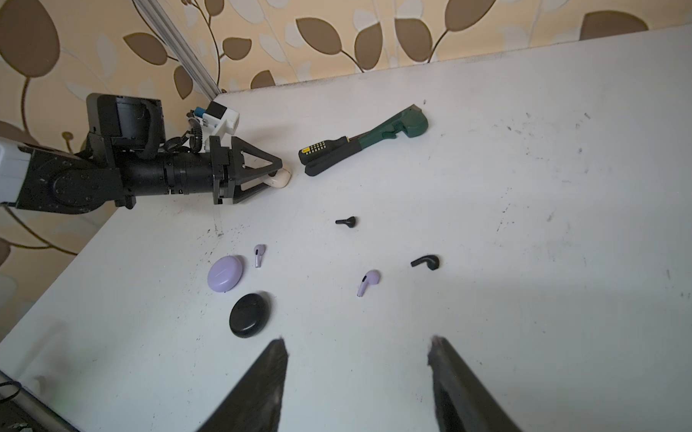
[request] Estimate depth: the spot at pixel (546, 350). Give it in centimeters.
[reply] By my estimate, the spot at pixel (546, 350) is 23 cm from the camera.
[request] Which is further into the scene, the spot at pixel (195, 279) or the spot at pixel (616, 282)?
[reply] Depth comparison of the spot at pixel (195, 279) and the spot at pixel (616, 282): the farther is the spot at pixel (195, 279).
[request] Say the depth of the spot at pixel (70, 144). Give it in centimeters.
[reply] The distance from the camera to the spot at pixel (70, 144) is 58 cm.
